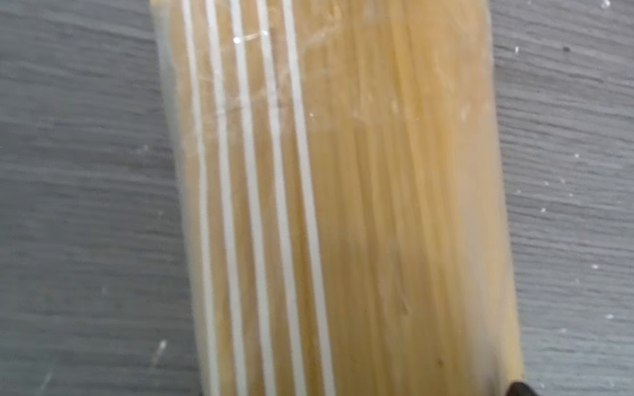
When the spot at pixel column 39, row 124 and the spot at pixel column 360, row 21 are compared by camera distance, the farther is the spot at pixel column 39, row 124.
Measured from the camera, the farther of the yellow bag seen at column 335, row 157 and the spot at pixel column 129, row 17 is the spot at pixel column 129, row 17.
The distance from the camera to the spot at pixel column 60, row 241 comes out to 10.3 cm.
